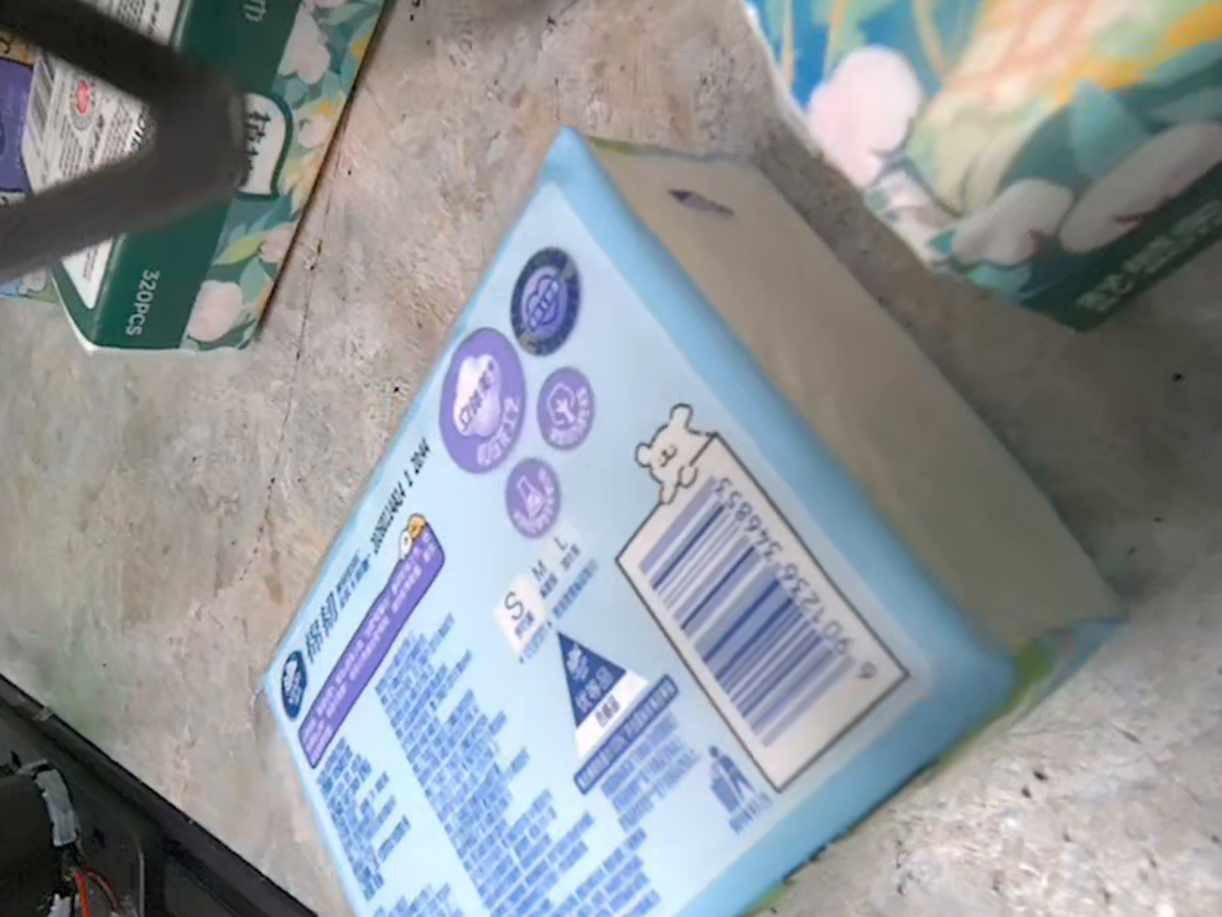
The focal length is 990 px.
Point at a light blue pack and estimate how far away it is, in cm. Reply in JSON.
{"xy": [610, 614], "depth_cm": 14.1}
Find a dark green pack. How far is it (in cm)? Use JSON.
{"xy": [248, 21], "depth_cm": 24.4}
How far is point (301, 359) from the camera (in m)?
0.305
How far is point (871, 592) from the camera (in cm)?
11.7
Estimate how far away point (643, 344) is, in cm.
13.5
